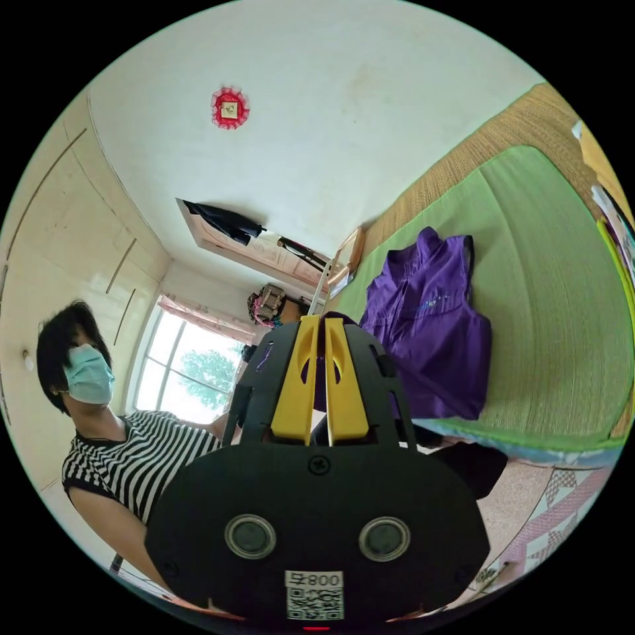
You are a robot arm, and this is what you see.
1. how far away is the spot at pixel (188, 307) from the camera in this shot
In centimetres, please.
278 cm
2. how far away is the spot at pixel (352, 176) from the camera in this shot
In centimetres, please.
81 cm
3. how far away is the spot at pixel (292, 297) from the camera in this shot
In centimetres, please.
290 cm
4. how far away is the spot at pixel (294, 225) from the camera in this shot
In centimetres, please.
135 cm
